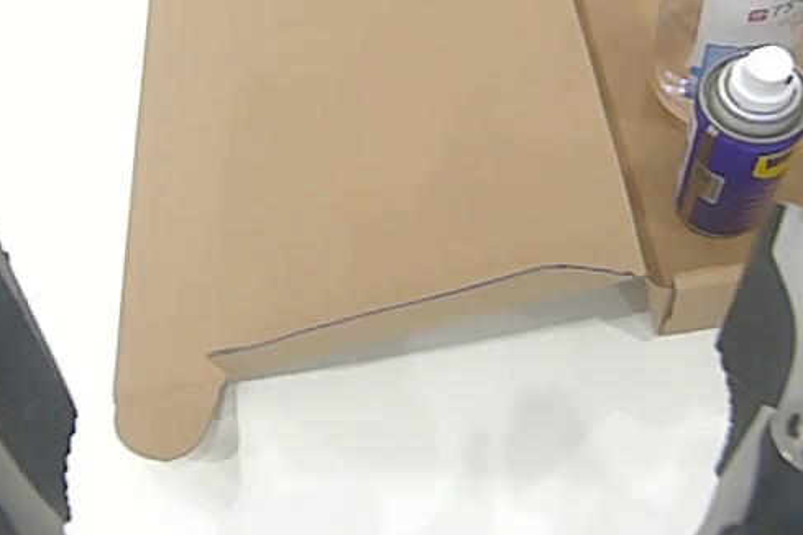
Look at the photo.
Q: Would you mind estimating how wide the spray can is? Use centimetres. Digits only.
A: 3.9
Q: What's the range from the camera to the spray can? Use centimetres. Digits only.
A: 30.1
